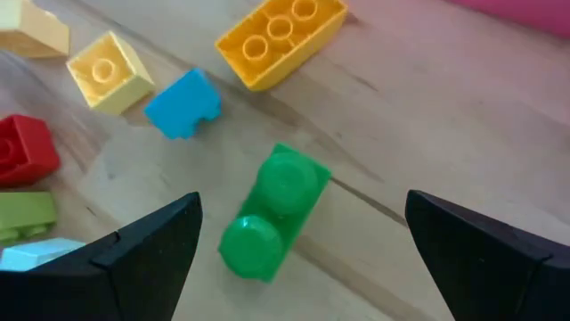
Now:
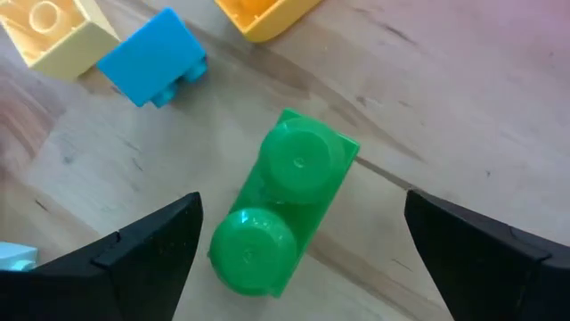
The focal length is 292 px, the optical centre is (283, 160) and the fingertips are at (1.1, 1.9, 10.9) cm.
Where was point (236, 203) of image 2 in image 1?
[240, 212]
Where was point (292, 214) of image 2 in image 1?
[282, 221]
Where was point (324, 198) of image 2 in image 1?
[301, 210]
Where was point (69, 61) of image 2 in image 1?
[118, 102]
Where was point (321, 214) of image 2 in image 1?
[301, 221]
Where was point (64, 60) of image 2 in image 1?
[115, 102]
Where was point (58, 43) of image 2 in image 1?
[112, 90]
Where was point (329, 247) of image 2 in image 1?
[311, 248]
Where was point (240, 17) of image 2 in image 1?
[246, 75]
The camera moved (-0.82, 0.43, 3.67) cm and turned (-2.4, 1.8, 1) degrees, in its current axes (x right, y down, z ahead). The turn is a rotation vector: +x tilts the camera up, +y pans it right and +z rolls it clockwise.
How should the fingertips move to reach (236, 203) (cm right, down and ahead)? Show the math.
In image 1: (240, 212)
Lens distortion: small
With the camera's turn undone = (240, 212) rotated by (2.4, -1.8, -1) degrees = (232, 201)
Shift in x = 232 - 236 = -4 px, too small to triangulate
Depth by eye ~ 10.4 cm
Right of the camera = (x - centre x) * depth / focal length = (236 - 283) * 10.4 / 292 = -1.7 cm
Down from the camera = (y - centre y) * depth / focal length = (203 - 160) * 10.4 / 292 = 1.5 cm
Offset = (right, down, depth) - fingertips = (-1.7, 1.5, 10.4) - (1.1, 1.9, 10.9) = (-2.8, -0.4, -0.5) cm
Would the fingertips close on that exact spot? maybe
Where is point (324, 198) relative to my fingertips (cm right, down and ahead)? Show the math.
In image 1: (301, 210)
Lens distortion: small
With the camera's turn undone = (301, 210) rotated by (2.4, -1.8, -1) degrees = (292, 197)
Shift in x = 292 - 324 = -32 px
Pixels from centre = 292 - 283 = 9 px
Depth = (focal length * move right - pixels from centre * move ahead) / shift = (292 * (-0.82) - 9 * 3.67) / (-32) = (-239.44 - 33.03) / (-32) = -272.47 / (-32) = 8.5 cm
Right of the camera = (x - centre x) * depth / focal length = (324 - 283) * 8.5 / 292 = 1.2 cm
Down from the camera = (y - centre y) * depth / focal length = (198 - 160) * 8.5 / 292 = 1.1 cm
Offset = (right, down, depth) - fingertips = (1.2, 1.1, 8.5) - (1.1, 1.9, 10.9) = (0.1, -0.8, -2.4) cm
Would the fingertips close on that exact spot? maybe
